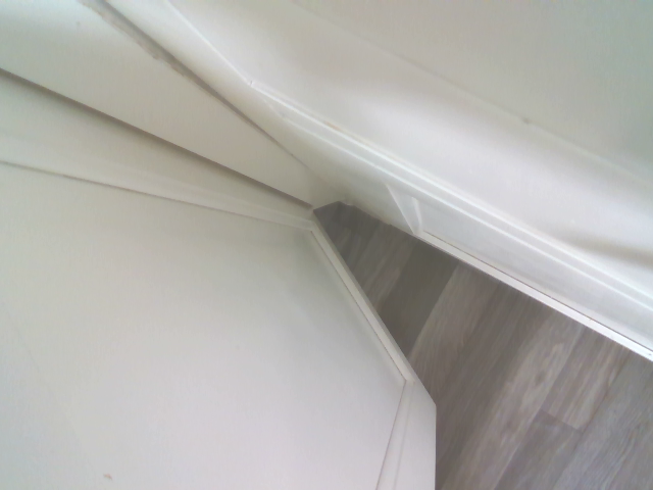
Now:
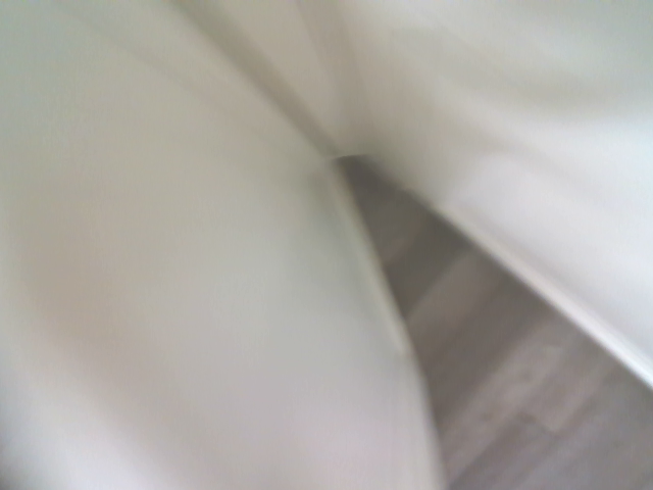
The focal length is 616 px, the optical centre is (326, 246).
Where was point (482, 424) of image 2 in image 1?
[507, 433]
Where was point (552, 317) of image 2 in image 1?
[551, 316]
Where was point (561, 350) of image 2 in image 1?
[567, 346]
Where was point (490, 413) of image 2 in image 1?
[512, 421]
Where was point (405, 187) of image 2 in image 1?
[384, 221]
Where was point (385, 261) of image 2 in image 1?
[381, 294]
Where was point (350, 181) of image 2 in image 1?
[333, 226]
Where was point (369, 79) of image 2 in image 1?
[288, 149]
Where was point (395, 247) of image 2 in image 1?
[387, 279]
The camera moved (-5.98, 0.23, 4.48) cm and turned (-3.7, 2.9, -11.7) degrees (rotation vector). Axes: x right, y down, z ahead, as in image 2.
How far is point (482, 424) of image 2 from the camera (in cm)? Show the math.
In image 1: (507, 433)
Lens distortion: small
With the camera's turn undone = (507, 433) rotated by (3.7, -2.9, 11.7) degrees = (435, 417)
Parallax in x = 435 - 482 = -47 px
Pixels from centre = 435 - 326 = 109 px
Depth = (focal length * move right - pixels from centre * move ahead) / parallax = (616 * (-5.98) - 109 * 4.48) / (-47) = (-3683.68 - 488.32) / (-47) = -4172 / (-47) = 88.8 cm
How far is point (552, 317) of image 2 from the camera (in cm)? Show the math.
In image 1: (551, 316)
Lens distortion: small
With the camera's turn undone = (551, 316) rotated by (3.7, -2.9, 11.7) degrees = (501, 315)
Parallax in x = 501 - 552 = -51 px
Pixels from centre = 501 - 326 = 175 px
Depth = (focal length * move right - pixels from centre * move ahead) / parallax = (616 * (-5.98) - 175 * 4.48) / (-51) = (-3683.68 - 784) / (-51) = -4467.68 / (-51) = 87.6 cm
